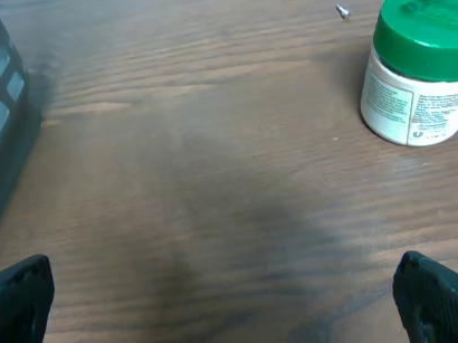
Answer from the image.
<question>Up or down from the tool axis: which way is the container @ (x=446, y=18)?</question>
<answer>up</answer>
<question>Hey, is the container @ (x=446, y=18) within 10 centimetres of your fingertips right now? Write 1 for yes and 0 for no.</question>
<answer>0</answer>
